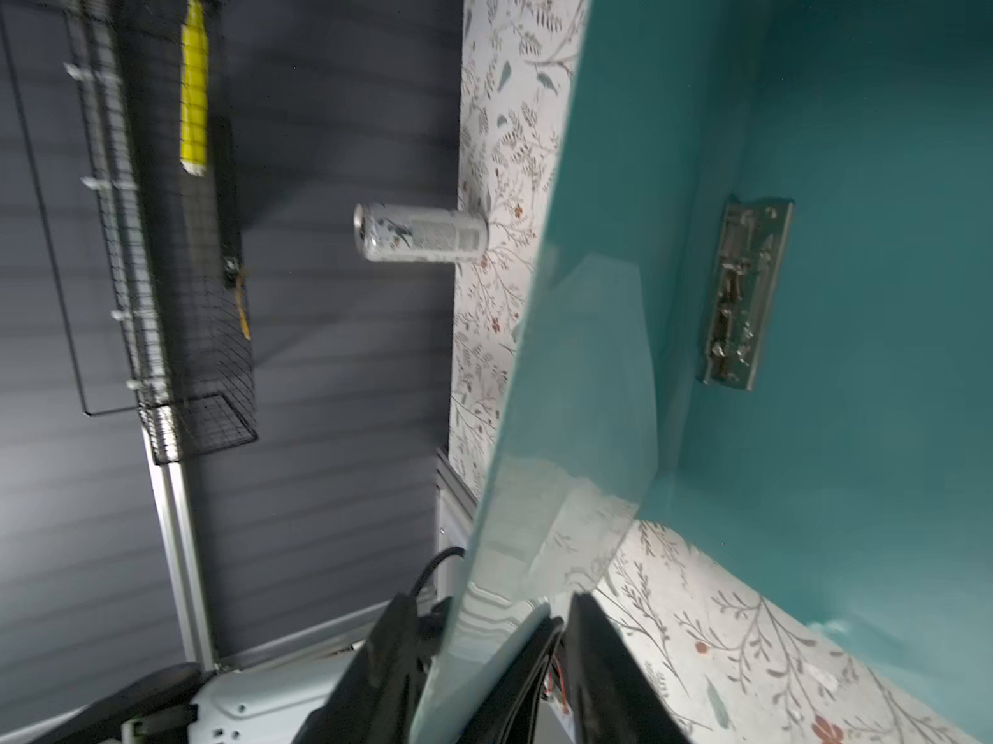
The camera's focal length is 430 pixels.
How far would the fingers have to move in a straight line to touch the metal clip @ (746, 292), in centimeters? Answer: 23.1 cm
